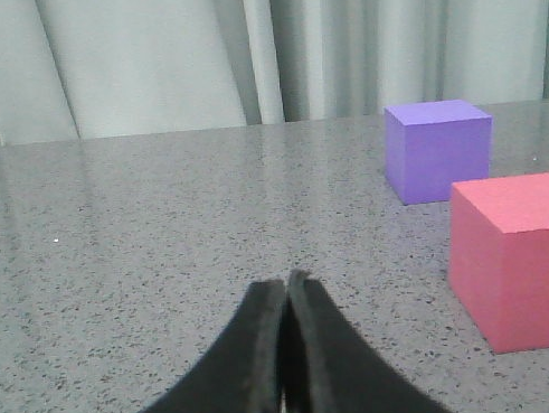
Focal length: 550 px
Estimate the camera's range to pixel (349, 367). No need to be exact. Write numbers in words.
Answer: eighty-one millimetres
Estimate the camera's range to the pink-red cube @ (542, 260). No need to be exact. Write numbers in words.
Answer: two hundred twenty-four millimetres
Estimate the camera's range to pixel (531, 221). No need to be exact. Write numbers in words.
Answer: two hundred twenty-six millimetres
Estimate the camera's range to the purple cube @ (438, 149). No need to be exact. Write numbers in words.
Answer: three hundred seventy-nine millimetres
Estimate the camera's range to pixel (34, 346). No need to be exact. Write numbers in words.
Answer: two hundred seventy-eight millimetres
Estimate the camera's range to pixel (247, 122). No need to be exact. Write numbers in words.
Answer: six hundred sixty millimetres
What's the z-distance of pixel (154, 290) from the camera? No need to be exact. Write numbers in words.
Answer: three hundred seventeen millimetres
